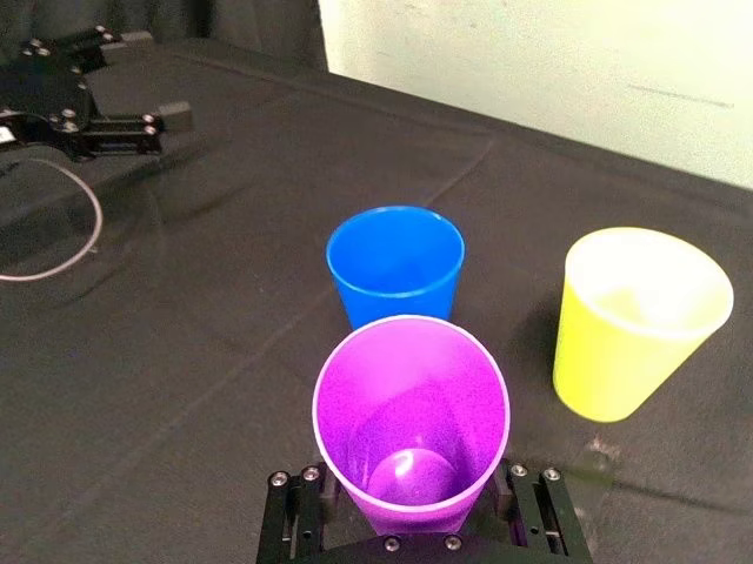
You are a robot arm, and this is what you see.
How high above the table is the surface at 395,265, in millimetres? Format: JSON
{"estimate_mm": 45}

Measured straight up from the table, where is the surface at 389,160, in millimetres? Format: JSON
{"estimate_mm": 0}

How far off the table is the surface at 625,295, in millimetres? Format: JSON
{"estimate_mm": 50}

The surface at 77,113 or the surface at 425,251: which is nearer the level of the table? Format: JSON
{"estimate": "surface at 425,251"}

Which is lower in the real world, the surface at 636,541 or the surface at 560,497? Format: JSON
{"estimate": "surface at 636,541"}

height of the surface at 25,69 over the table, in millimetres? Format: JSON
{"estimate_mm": 131}

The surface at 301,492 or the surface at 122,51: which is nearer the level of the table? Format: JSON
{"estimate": "surface at 301,492"}

